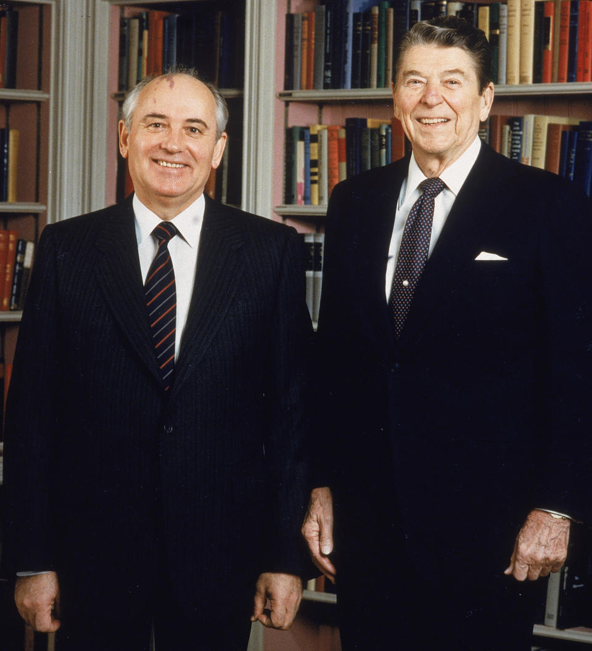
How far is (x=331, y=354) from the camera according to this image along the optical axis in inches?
68.3

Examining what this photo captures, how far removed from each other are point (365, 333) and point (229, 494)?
43 cm

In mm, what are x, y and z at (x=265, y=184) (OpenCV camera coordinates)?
(-110, -508, 2871)

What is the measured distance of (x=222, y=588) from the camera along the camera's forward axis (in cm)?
162

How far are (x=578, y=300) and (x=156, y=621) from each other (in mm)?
1044

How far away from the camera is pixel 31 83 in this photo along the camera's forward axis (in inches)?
123

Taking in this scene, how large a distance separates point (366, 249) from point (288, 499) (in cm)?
55

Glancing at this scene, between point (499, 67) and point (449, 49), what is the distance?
3.54 ft

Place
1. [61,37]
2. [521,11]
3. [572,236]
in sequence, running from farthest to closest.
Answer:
[61,37]
[521,11]
[572,236]

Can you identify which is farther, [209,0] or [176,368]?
[209,0]

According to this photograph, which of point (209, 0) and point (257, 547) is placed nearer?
point (257, 547)

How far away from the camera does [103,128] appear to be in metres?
3.14

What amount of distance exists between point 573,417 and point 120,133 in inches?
45.9

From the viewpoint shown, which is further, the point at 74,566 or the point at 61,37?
the point at 61,37

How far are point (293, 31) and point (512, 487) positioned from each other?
193cm

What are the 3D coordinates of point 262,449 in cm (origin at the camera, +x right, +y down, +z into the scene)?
(-7, 26, 168)

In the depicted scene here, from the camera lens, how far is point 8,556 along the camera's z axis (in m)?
1.62

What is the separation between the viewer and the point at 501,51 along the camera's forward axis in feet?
8.55

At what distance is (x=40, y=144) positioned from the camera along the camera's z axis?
10.4 ft

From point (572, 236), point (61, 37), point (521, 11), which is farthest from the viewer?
point (61, 37)

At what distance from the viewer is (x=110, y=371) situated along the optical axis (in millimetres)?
1585

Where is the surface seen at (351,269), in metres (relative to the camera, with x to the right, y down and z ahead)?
(0.12, -0.12, 1.70)

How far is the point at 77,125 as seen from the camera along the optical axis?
311 cm
